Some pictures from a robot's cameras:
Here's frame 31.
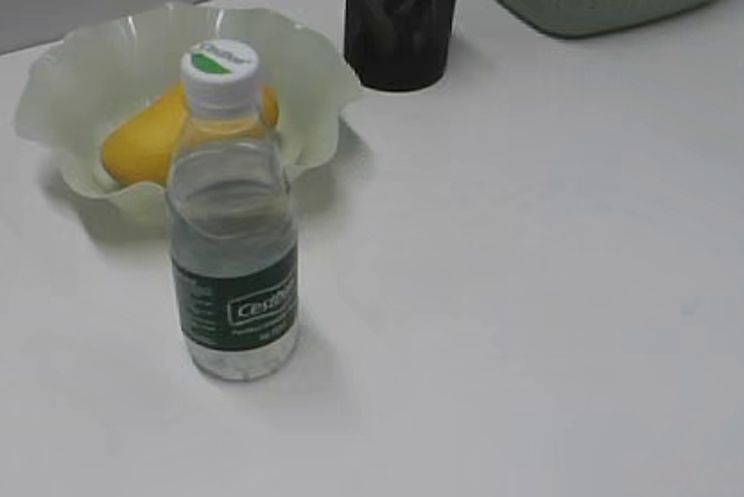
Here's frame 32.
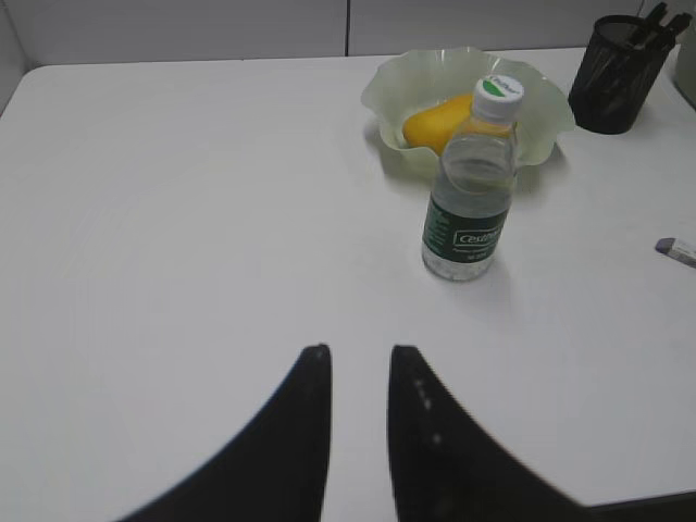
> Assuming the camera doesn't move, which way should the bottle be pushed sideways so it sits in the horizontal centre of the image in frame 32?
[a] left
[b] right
[a]
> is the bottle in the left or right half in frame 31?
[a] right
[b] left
[b]
